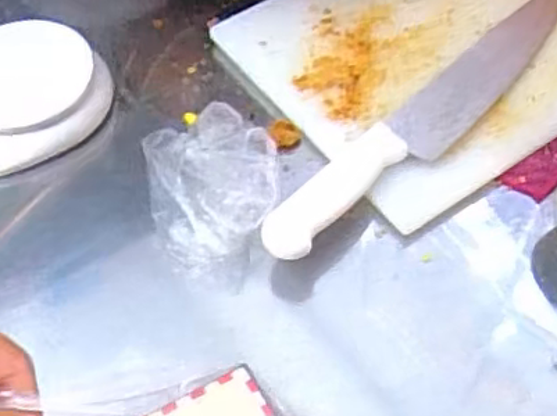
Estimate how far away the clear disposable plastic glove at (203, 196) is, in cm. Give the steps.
Edge pixels: (218, 102), (218, 285)
True span ≈ 13.1 cm
Apparent span = 285 − 102 = 183 px
Focal length ≈ 780 px
Distance = focal length × true span / apparent span = 780 × 13.1 / 183 = 55.8 cm
